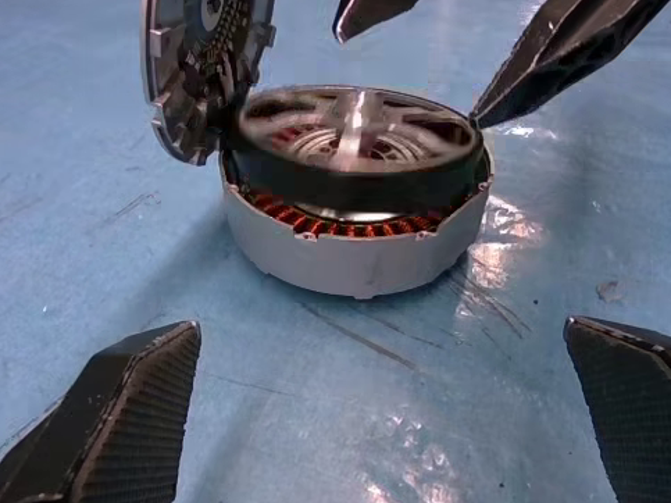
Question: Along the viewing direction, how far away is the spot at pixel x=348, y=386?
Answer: That's 15.5 centimetres.

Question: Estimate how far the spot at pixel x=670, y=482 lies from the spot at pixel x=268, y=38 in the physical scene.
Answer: roughly 18.3 centimetres

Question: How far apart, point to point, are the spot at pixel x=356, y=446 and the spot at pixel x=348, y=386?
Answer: Close to 1.9 centimetres.

